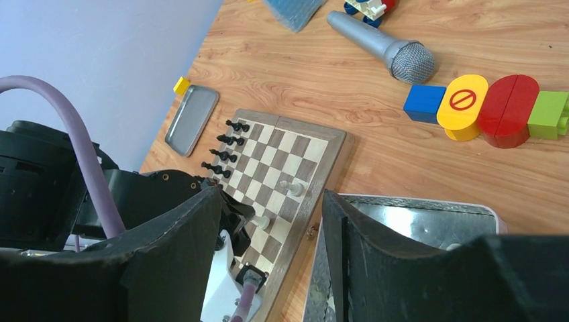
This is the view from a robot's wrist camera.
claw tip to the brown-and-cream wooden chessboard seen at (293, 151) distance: 29.7 cm
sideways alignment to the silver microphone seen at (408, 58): right: 15.4 cm
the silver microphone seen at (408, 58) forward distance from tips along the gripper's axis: 22.5 cm
